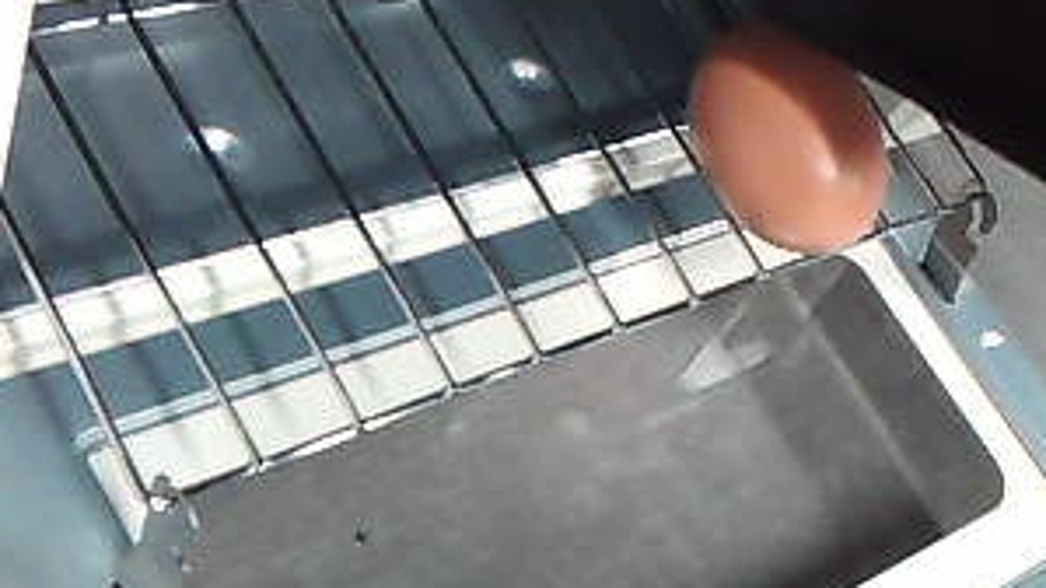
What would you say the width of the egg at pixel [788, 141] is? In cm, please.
About 5.3 cm across.

